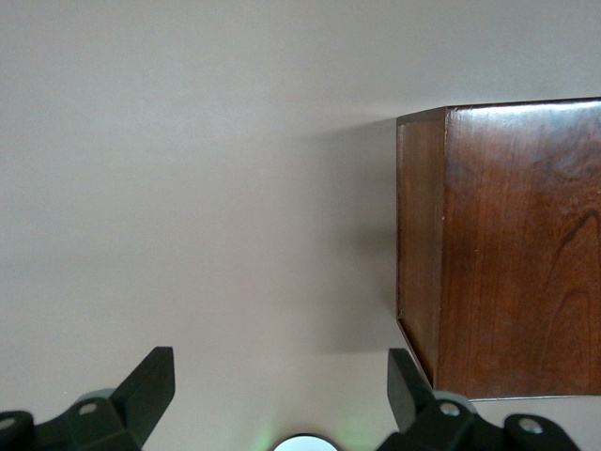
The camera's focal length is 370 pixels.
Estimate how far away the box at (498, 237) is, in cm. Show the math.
True size ≈ 33.5 cm
Edge pixels: (498, 104), (498, 396)
Size in the image = 396 - 104 = 292 px
Distance from the camera = focal length · true size / size in the image = 370 · 33.5 / 292 = 42.4 cm
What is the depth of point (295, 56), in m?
0.547
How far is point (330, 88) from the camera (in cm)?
55.7
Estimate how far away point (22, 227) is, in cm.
61.8
